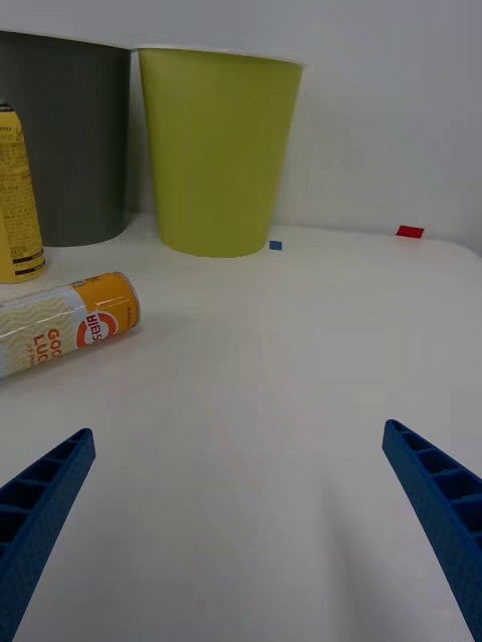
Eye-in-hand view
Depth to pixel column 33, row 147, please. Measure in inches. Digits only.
16.9

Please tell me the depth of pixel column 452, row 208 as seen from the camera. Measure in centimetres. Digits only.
66.1

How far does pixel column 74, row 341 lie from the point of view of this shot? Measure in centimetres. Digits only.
30.2

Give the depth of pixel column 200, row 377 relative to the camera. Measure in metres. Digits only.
0.311

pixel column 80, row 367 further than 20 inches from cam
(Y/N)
N

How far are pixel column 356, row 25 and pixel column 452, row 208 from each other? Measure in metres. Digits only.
0.320

